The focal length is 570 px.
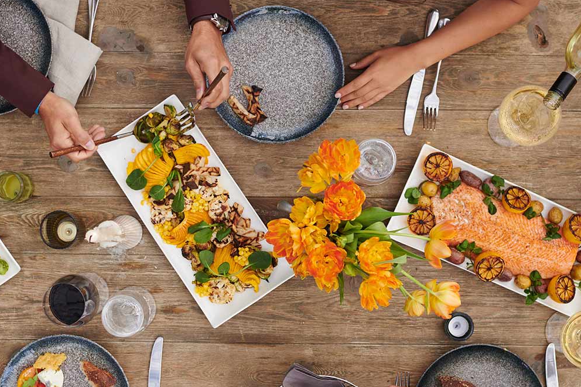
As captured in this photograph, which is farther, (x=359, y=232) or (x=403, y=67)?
(x=403, y=67)

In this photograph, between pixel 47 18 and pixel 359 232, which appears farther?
pixel 47 18

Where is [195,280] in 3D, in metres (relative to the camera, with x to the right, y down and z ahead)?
(-0.22, 0.20, 1.27)

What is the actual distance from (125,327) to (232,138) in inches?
19.8

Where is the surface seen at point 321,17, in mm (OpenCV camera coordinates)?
(70, -412, 1388)

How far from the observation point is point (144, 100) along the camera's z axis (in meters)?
1.35

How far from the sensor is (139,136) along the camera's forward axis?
4.22 ft

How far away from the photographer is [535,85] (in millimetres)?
1388

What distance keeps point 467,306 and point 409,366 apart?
0.19 m

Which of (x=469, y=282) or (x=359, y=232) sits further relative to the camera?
(x=469, y=282)

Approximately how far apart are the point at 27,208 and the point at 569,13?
135cm

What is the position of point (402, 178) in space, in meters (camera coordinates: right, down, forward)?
(0.26, -0.03, 1.35)

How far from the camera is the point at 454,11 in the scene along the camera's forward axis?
1.40 metres

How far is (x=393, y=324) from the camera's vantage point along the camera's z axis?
1328 mm

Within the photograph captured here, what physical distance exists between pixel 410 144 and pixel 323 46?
305 millimetres

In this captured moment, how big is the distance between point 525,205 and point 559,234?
0.11 meters

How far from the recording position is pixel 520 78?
1388 millimetres

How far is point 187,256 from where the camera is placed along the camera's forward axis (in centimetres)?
129

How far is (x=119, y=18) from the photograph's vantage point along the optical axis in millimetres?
1362

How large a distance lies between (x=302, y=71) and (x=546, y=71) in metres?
0.57

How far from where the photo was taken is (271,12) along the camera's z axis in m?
1.35
